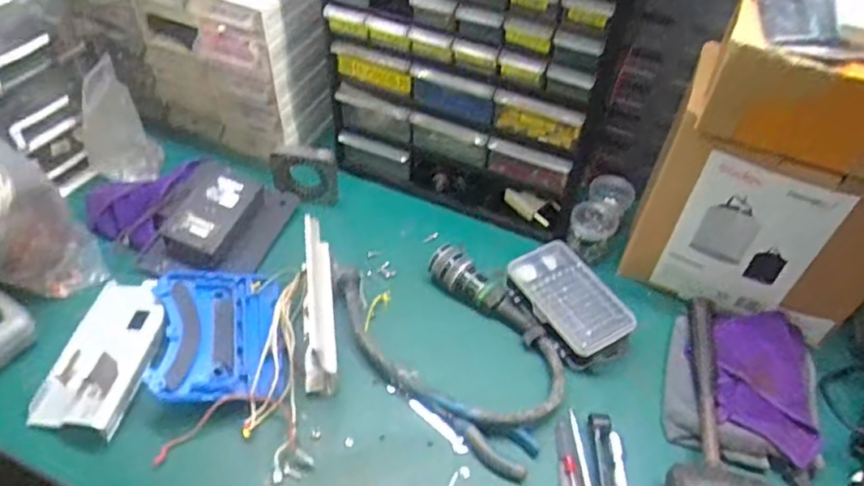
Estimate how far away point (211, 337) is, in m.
0.745
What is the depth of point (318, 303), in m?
0.751
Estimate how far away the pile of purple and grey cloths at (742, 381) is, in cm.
76.7
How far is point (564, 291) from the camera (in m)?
0.793
